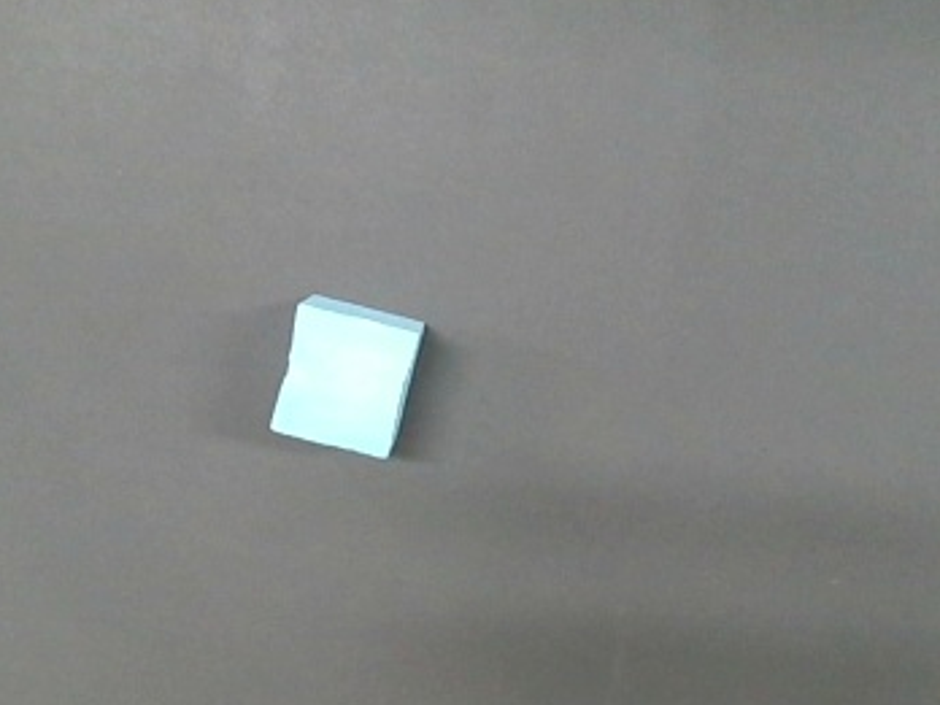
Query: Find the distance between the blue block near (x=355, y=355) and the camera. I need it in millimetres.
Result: 480 mm
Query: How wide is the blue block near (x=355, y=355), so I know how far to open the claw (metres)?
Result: 0.055 m
